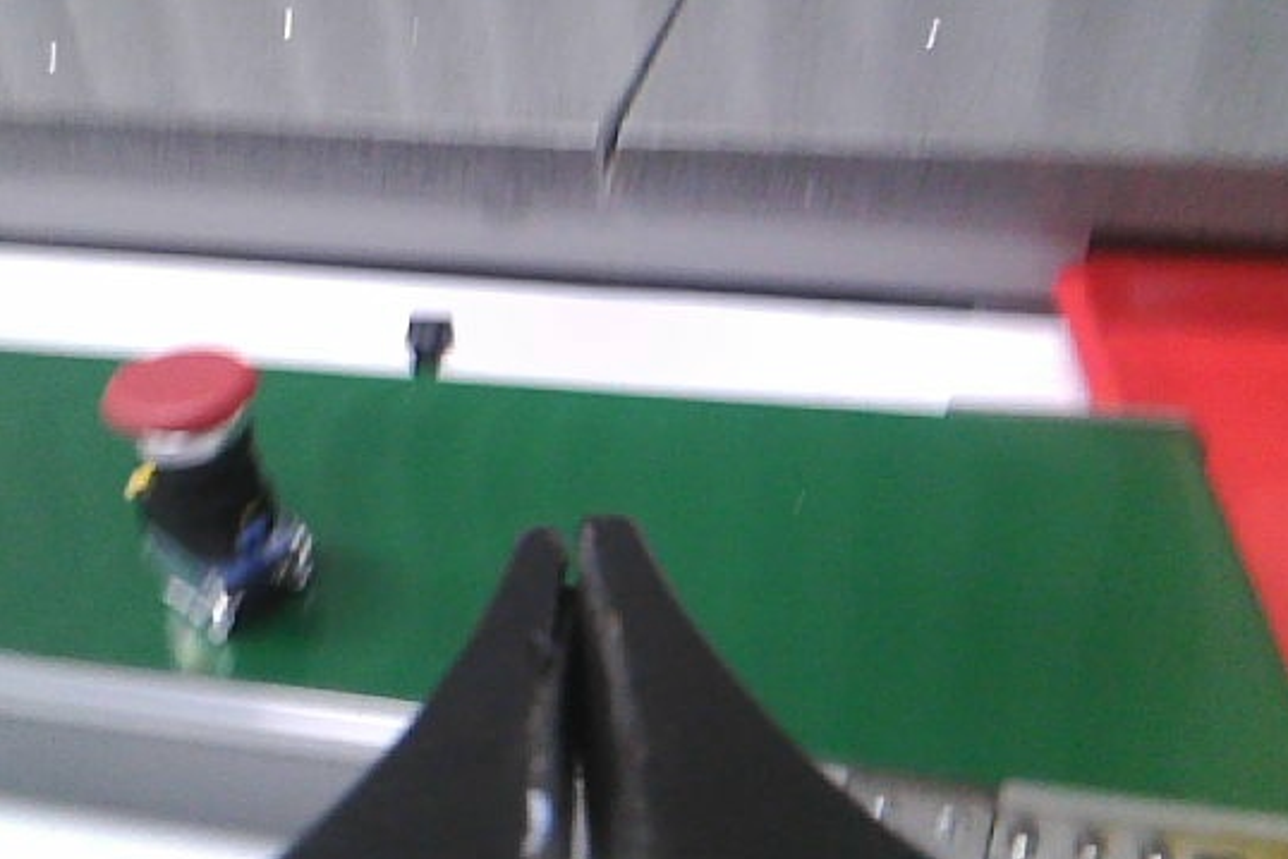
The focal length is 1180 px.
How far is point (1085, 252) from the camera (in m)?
0.539
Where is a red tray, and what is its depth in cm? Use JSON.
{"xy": [1219, 396], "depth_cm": 50.5}
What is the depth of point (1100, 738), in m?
0.284
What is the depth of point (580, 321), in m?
0.586
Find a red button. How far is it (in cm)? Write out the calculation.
Position in the image: (190, 467)
Endpoints: (169, 353), (249, 616)
Size in pixels = √((249 − 169)² + (616 − 353)²) = 275 px
Actual size ≈ 7.6 cm
Distance from the camera = focal length × actual size ÷ size in pixels = 1180 × 7.6 ÷ 275 = 32.6 cm
